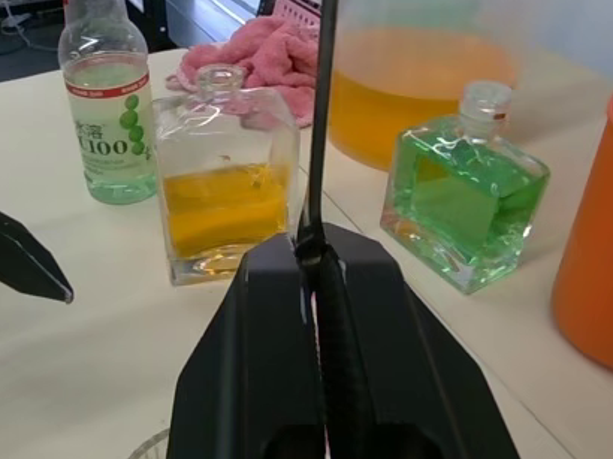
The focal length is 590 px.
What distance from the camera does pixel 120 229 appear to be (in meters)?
0.439

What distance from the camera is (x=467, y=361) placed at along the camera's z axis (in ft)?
0.234

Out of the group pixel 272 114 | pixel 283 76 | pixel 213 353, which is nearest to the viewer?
pixel 213 353

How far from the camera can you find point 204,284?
40.4 cm

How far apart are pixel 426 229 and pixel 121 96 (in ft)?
0.781

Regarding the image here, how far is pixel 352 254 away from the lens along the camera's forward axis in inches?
3.23

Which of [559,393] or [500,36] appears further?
[500,36]

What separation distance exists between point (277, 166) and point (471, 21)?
200mm

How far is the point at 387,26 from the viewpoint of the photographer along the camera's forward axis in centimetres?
46.3

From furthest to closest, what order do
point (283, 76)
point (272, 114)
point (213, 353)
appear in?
point (283, 76)
point (272, 114)
point (213, 353)

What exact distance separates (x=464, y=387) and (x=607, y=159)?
0.289m

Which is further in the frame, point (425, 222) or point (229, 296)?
point (425, 222)

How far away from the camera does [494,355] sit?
0.378m

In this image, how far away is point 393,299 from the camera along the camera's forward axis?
75 millimetres

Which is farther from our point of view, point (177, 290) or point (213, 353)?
point (177, 290)

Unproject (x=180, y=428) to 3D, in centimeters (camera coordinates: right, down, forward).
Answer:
(-1.4, 2.2, 6.4)

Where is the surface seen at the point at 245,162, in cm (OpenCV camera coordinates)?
(-3.9, -4.2, 36.7)

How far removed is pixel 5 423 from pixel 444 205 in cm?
29.9

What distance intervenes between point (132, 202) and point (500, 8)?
32.0cm

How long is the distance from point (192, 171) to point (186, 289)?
0.087 metres

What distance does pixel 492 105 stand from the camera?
1.246 ft

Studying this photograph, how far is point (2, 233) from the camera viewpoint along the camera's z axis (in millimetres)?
228

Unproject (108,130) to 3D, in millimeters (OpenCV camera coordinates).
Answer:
(-147, -73, 422)
